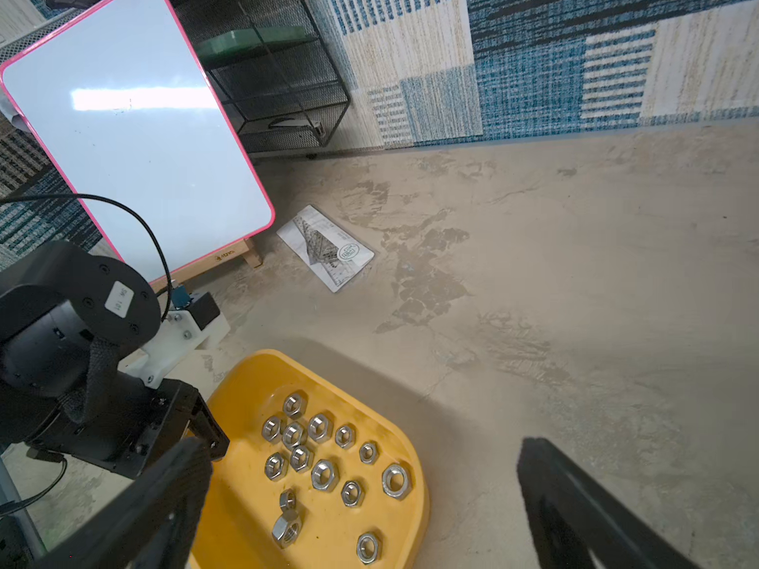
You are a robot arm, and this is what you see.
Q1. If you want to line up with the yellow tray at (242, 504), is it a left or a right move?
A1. Left

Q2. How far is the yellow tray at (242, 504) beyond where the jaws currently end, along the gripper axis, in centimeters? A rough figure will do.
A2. 14 cm

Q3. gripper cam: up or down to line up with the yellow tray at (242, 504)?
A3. Down

